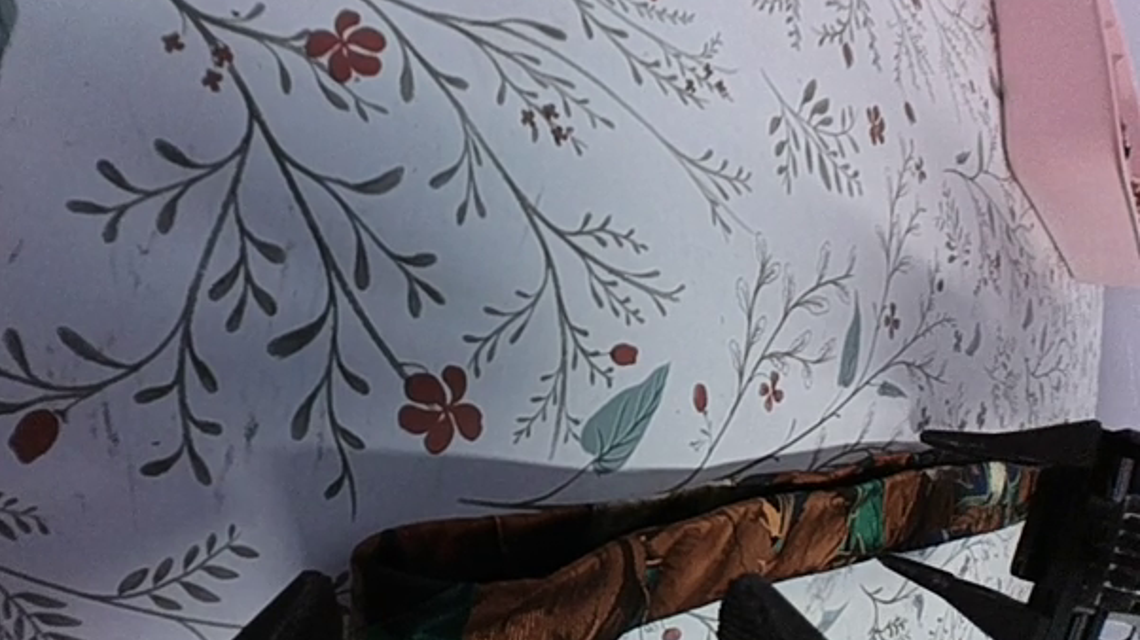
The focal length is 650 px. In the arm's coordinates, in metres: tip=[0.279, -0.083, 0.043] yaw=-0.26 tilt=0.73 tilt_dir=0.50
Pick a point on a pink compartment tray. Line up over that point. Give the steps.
Pink compartment tray: at (1067, 63)
Where the gripper would land: (435, 538)
Gap right in the image: about 0.391 m
Gap up in the image: about 0.193 m
Image right, in the arm's axes = (cos(yaw), sin(yaw)) = (cos(-0.26), sin(-0.26)) = (0.966, -0.257)
Image up, in the arm's axes = (-sin(yaw), cos(yaw)) = (0.257, 0.966)
Move = gap right * image right + gap up * image up = 0.391 * (0.966, -0.257) + 0.193 * (0.257, 0.966) = (0.427, 0.086) m
Target = tip + move = (0.279, -0.083) + (0.427, 0.086) = (0.706, 0.003) m
Distance to move = sqrt(0.427^2 + 0.086^2) = 0.436 m
Lined up before moving (within 0.02 m)? 0.436 >= 0.02, so no
